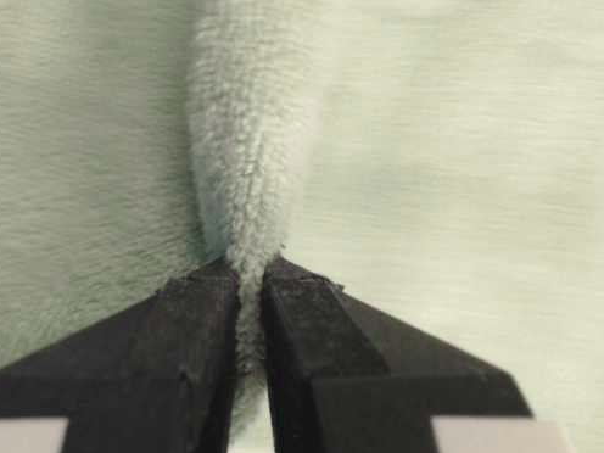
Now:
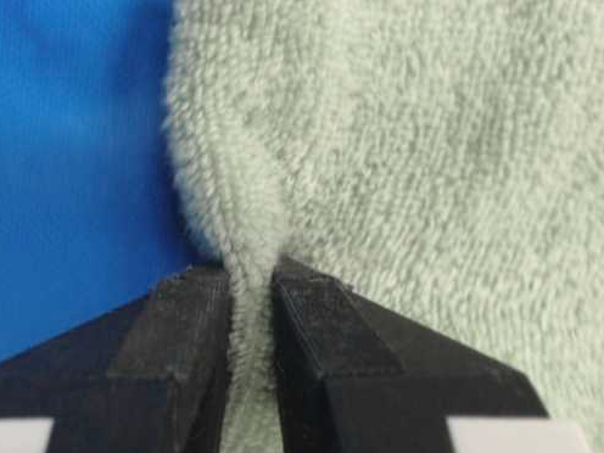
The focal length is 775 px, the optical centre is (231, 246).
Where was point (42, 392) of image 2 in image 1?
on the gripper
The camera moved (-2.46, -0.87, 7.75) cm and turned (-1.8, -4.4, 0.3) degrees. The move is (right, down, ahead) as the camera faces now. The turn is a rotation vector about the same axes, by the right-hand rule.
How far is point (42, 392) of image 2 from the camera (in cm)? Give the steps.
Match in image 1: it moves with the camera, so can't triangulate
Depth by eye ≈ 8.2 cm
